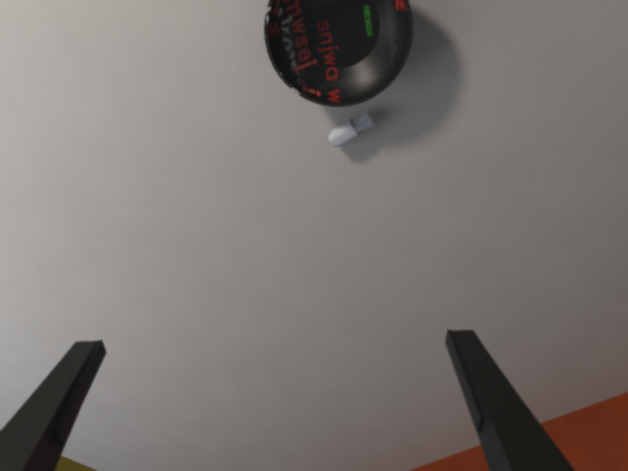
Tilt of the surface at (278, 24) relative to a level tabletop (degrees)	49
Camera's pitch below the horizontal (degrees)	51
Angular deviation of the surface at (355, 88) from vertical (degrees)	41
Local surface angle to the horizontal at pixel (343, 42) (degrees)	0
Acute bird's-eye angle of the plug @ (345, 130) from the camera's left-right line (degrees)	35
